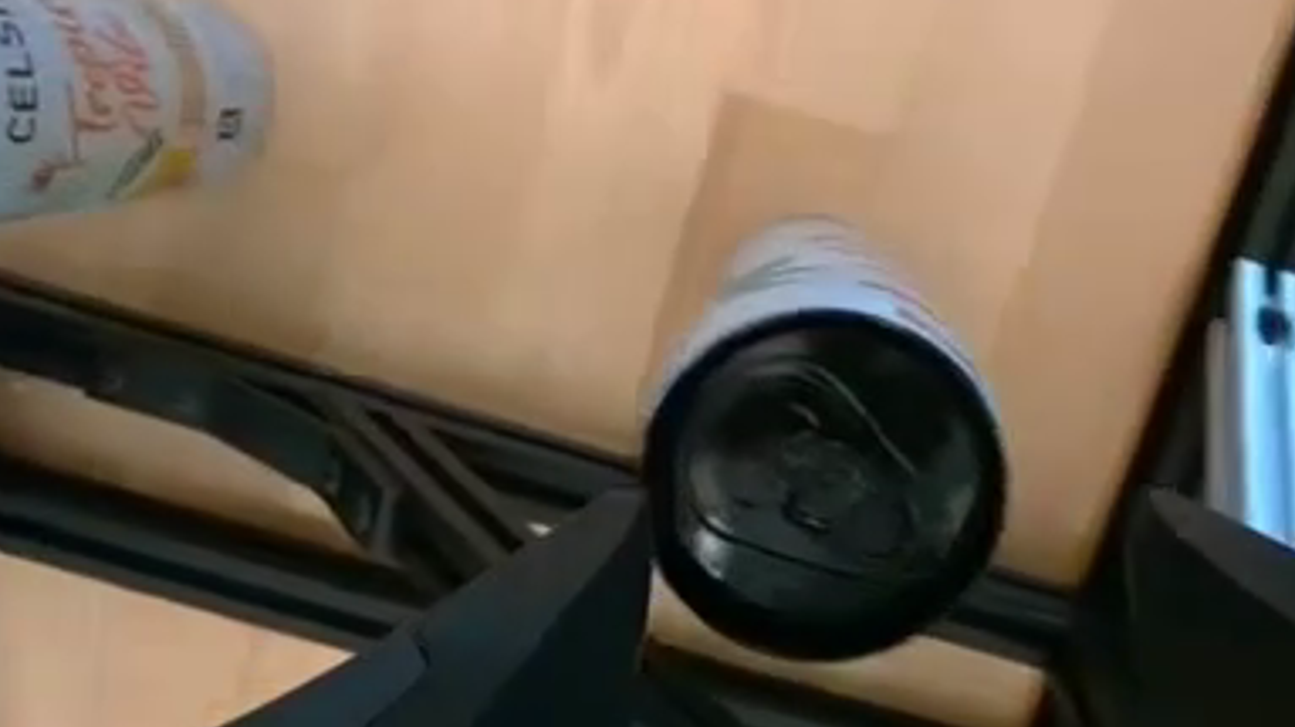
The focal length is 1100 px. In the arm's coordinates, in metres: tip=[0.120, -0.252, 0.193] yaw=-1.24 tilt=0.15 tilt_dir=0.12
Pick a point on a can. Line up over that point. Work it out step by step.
Can: pixel (823, 485)
Spot straight below the gripper: (845, 420)
Error right in the picture ~ -0.004 m
Error up in the picture ~ -0.010 m
Picture right, in the arm's axes = (cos(yaw), sin(yaw)) = (cos(-1.24), sin(-1.24)) = (0.325, -0.946)
Picture up, in the arm's axes = (-sin(yaw), cos(yaw)) = (0.946, 0.325)
Move = error right * picture right + error up * picture up = -0.004 * (0.325, -0.946) + (-0.010) * (0.946, 0.325) = (-0.011, 0.001) m
Goal = tip + move = (0.120, -0.252) + (-0.011, 0.001) = (0.109, -0.251) m
Length of the move = sqrt((-0.011)**2 + 0.001**2) = 0.011 m
Already lined up (within 0.02 m)? 0.011 < 0.02, so yes
